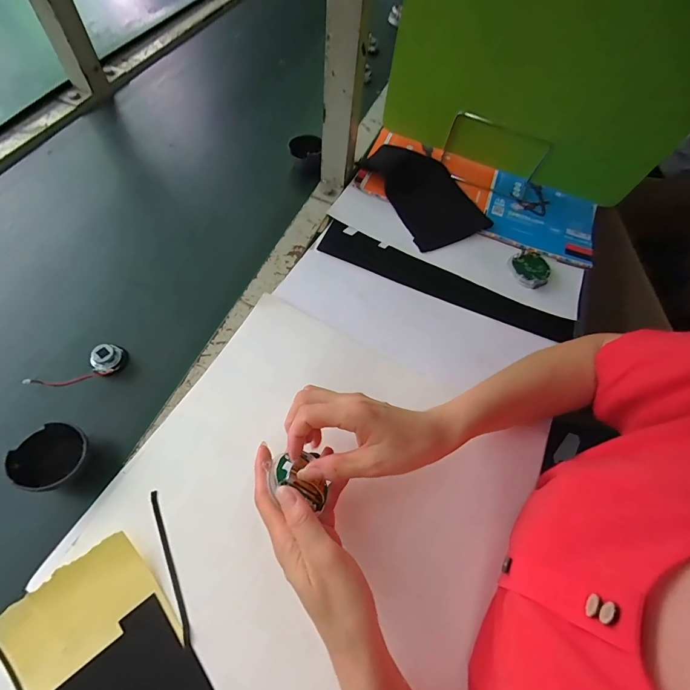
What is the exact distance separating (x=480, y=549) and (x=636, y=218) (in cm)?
123.8

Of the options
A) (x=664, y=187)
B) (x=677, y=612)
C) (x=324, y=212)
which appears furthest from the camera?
(x=664, y=187)

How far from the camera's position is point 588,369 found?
370 mm

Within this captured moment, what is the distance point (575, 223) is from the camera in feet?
1.908

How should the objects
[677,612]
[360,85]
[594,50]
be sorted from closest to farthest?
[677,612] → [594,50] → [360,85]

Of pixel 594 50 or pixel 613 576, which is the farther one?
pixel 594 50

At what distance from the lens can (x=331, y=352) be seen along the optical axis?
0.440 m

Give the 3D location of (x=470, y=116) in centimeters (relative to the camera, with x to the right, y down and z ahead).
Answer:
(19.3, -35.1, 56.1)

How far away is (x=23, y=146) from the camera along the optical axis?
55.3 cm

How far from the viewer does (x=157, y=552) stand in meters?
0.323

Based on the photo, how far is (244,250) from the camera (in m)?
0.754

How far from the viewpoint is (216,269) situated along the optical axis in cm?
75.7

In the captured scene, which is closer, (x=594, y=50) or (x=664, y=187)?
(x=594, y=50)

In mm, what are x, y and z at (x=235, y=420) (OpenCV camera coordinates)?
(-117, 81, 391)

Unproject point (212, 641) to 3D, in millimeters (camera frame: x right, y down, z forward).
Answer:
(-109, 245, 301)

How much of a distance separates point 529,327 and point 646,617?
13.49 inches

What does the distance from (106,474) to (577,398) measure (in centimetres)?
49.2

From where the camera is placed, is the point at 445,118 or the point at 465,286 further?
the point at 445,118

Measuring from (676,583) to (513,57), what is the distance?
0.455 meters

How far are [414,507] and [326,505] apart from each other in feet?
0.369

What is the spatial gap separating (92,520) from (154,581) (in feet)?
0.256

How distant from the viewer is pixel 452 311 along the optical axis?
0.483 metres

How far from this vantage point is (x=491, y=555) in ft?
1.196
